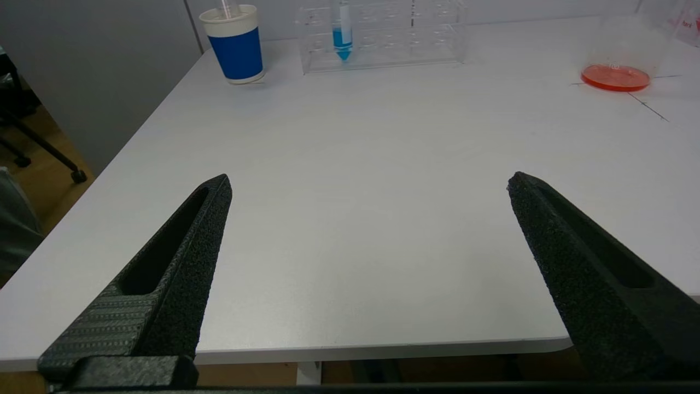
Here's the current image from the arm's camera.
Prompt: In terms of distance from the camera, does the spot at 377,33 exceed the spot at 419,216? Answer yes or no.
Response: yes

Prompt: what is distance between the spot at 583,167 and the spot at 322,156
Answer in cm.
Response: Around 24.4 centimetres.

Prompt: Can you tell how far the spot at 418,289 is from the camera? Answer in cm.
Response: Roughly 23.9 centimetres.

Prompt: How far away from the viewer does the spot at 583,167 sit? Answer in cm.
Response: It's 31.7 centimetres away.

Prompt: depth from camera for the spot at 98,58
Answer in cm.
Response: Roughly 75.6 centimetres from the viewpoint.

Prompt: What's the depth of the spot at 627,153 in this frame? Answer in cm.
Response: It's 32.7 centimetres away.

Prompt: Looking at this photo, what's the depth of the spot at 322,156? Answer in cm.
Response: Maybe 36.3 centimetres.

